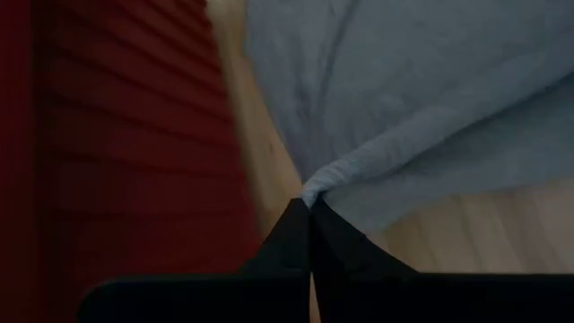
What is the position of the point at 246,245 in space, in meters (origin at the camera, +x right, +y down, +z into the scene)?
(-0.042, 0.080, 0.284)

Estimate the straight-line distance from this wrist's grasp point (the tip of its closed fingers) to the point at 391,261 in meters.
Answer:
0.048

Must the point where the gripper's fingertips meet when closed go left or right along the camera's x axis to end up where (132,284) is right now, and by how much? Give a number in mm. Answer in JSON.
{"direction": "left", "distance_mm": 29}

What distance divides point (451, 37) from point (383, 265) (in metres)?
0.277

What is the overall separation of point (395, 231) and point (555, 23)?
210 mm

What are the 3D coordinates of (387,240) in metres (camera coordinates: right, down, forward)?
(0.090, 0.070, 0.264)

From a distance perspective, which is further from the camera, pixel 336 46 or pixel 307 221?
pixel 336 46

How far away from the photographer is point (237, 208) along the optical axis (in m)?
0.297

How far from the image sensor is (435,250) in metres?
0.245

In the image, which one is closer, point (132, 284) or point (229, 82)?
point (132, 284)

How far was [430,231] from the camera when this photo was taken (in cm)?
24.9

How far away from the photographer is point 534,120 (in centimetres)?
21.7

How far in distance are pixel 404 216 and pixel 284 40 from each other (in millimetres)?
240

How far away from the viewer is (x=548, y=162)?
0.216 meters

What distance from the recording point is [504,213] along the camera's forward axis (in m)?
0.228

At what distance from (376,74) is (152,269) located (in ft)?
0.853

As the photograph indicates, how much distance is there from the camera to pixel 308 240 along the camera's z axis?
7.4 cm

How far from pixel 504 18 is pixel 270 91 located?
0.233 meters

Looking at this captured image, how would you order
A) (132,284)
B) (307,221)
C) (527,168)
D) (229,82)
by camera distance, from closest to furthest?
(132,284), (307,221), (527,168), (229,82)

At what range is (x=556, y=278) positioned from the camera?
3.6 centimetres

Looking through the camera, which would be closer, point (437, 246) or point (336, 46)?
point (437, 246)

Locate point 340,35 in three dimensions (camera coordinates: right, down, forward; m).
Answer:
(0.055, -0.139, 0.313)

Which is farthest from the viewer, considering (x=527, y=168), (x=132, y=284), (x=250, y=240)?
(x=250, y=240)

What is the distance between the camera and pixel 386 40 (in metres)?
0.293

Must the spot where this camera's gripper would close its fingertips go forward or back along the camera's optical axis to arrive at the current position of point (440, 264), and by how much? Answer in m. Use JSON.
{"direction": "forward", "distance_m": 0.133}

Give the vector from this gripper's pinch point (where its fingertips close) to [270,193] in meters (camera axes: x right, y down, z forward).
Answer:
(-0.031, 0.014, 0.215)

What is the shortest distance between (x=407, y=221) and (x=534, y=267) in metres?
0.093
